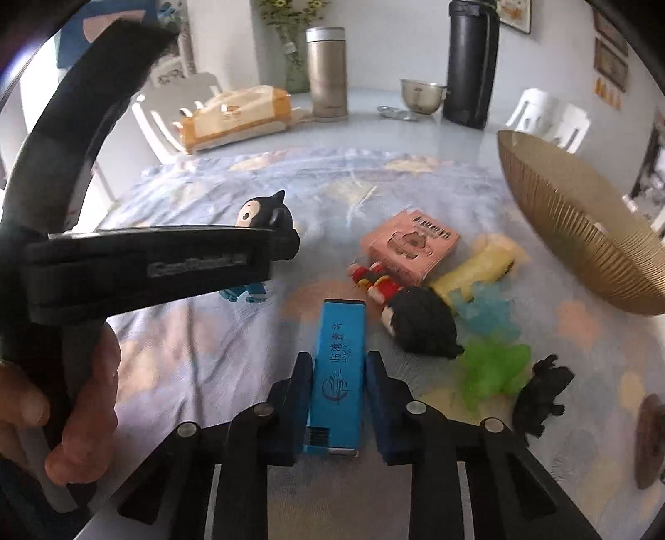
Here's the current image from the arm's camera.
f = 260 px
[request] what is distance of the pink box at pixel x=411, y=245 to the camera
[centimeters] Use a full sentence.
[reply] The estimated depth of the pink box at pixel x=411, y=245 from the camera is 15.1 cm.
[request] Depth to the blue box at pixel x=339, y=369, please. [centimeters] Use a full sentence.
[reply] The blue box at pixel x=339, y=369 has a depth from the camera of 11.3 cm.
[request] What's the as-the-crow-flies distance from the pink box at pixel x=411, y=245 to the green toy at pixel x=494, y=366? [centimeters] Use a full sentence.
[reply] A string stretched from the pink box at pixel x=411, y=245 to the green toy at pixel x=494, y=366 would measure 8.6 cm.
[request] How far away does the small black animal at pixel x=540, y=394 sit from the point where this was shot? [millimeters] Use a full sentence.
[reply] The small black animal at pixel x=540, y=394 is at a depth of 91 mm.
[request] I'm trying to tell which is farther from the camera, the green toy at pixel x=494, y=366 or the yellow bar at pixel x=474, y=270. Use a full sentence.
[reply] Seen from the camera, of the green toy at pixel x=494, y=366 and the yellow bar at pixel x=474, y=270 the further one is the yellow bar.
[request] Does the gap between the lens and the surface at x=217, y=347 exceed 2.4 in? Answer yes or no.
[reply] Yes.
